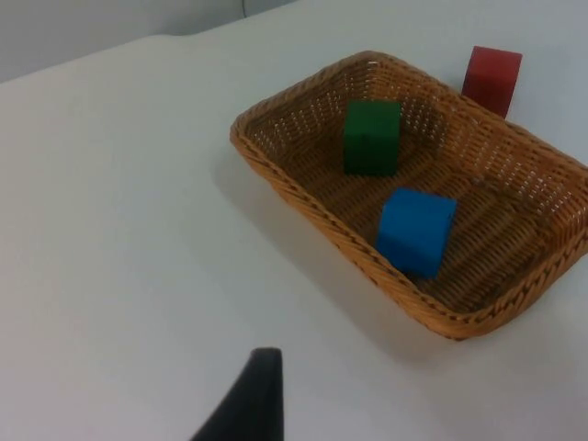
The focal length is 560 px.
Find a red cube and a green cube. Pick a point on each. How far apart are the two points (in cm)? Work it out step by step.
Red cube: pixel (492, 68), depth ≈ 57.0 cm
Green cube: pixel (372, 121), depth ≈ 50.8 cm
Difference across the image ≈ 14.4 cm
Depth difference = 57.0 - 50.8 = 6.2 cm
Total distance = √(difference across the image² + depth difference²) = √(14.4² + 6.2²) = 15.7 cm
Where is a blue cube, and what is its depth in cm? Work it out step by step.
Location: (415, 224)
Edge pixels: (380, 223), (447, 240)
Size in pixels = √((447 - 380)² + (240 - 223)²) = 69 px
True size ≈ 5.1 cm
Distance from the camera = focal length · true size / size in pixels = 560 · 5.1 / 69 = 41.4 cm
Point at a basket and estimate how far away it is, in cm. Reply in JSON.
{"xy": [519, 233], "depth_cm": 48.4}
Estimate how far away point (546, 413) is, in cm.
39.5
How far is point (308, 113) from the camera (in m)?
0.555
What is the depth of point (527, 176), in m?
0.487
